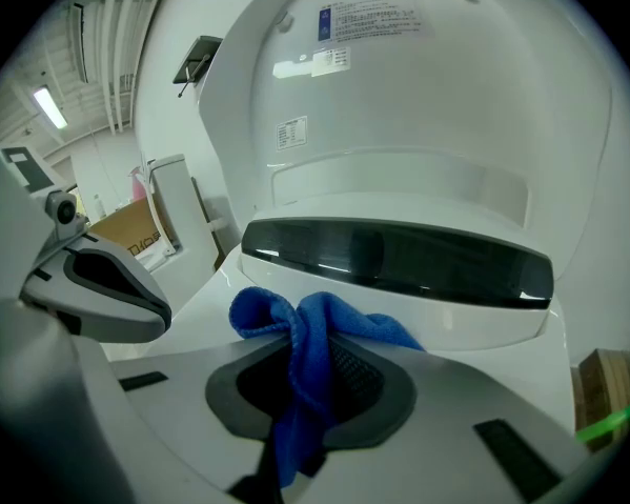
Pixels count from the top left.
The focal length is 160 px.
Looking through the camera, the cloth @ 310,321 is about 9.7 cm away.
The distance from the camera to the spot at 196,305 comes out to 15.8 cm.
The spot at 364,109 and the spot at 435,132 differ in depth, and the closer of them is the spot at 435,132.
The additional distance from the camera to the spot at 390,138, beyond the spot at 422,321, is 4.6 cm.
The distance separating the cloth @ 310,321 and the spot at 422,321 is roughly 7.4 cm.
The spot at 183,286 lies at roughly 52.2 cm from the camera.
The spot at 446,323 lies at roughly 8.0 cm from the camera.
